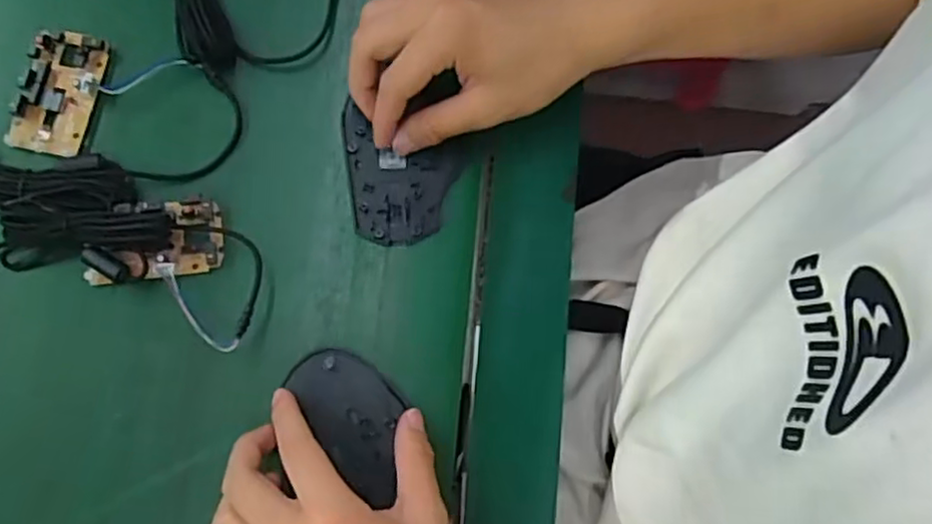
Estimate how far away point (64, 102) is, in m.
0.42
